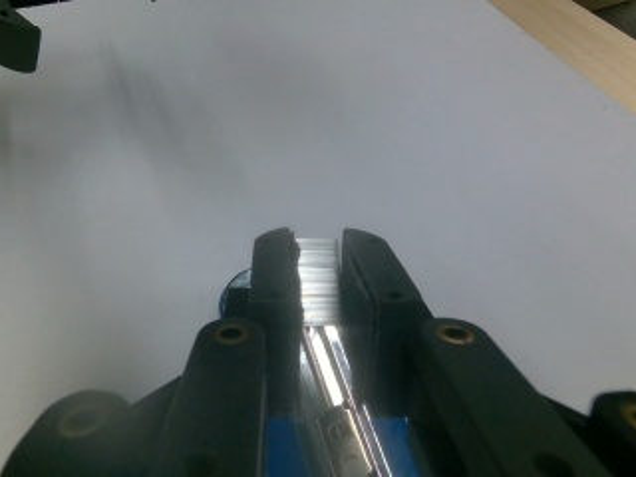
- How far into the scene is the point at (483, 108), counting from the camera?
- 279 millimetres
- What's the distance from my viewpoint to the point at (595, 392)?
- 175 millimetres
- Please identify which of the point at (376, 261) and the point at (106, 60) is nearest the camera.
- The point at (376, 261)
